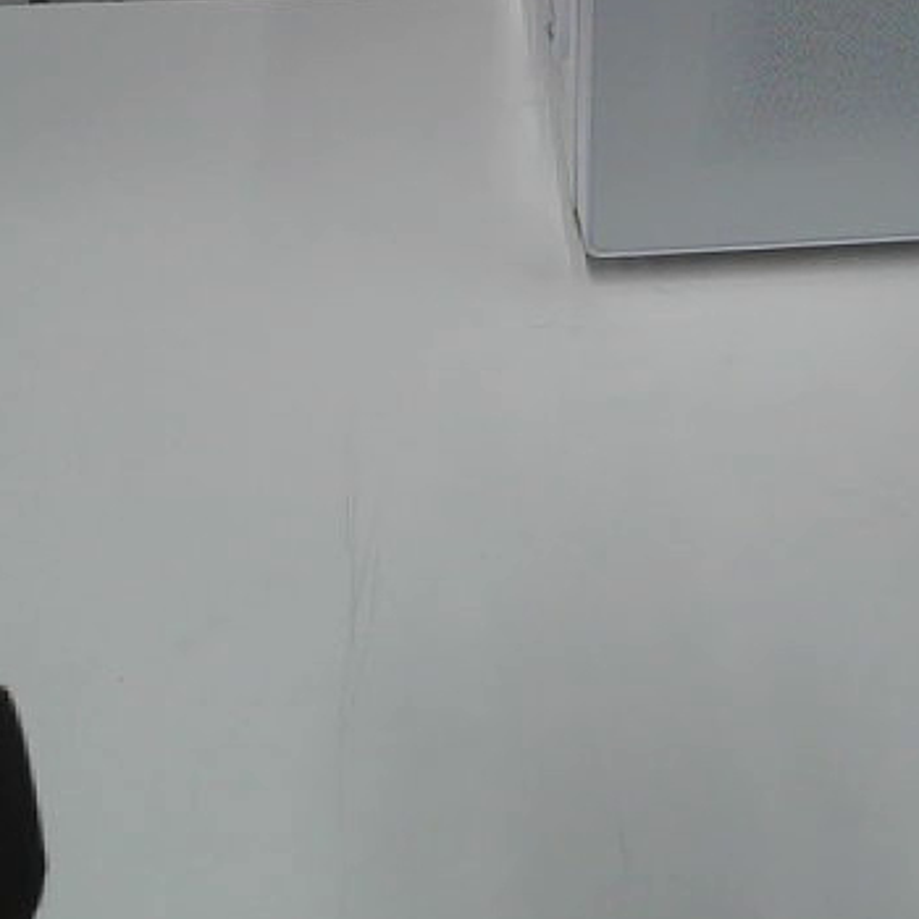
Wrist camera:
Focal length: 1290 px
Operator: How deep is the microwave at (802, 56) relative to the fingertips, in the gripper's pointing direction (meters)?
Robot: 0.383 m.
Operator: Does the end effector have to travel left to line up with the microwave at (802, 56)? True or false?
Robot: False.
